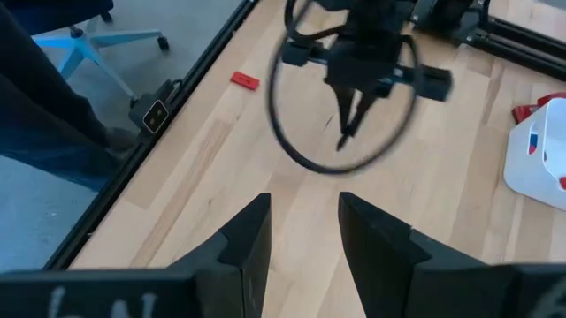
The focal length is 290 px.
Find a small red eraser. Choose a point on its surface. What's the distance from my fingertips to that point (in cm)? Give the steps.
Where the fingertips would meet: at (310, 206), depth ≈ 10.9 cm
Small red eraser: at (240, 79), depth ≈ 50.8 cm
Forward = object depth - fingertip depth = 50.8 - 10.9 = 39.9 cm
Right of the fingertips ≈ -8.4 cm
Down from the fingertips ≈ -15.8 cm
Straight-line distance = sqrt(forward^2 + right^2 + down^2) = sqrt(39.9^2 + (-8.4)^2 + (-15.8)^2) = 43.7 cm
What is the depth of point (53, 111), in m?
0.917
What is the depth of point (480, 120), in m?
0.506
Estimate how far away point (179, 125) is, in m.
0.474
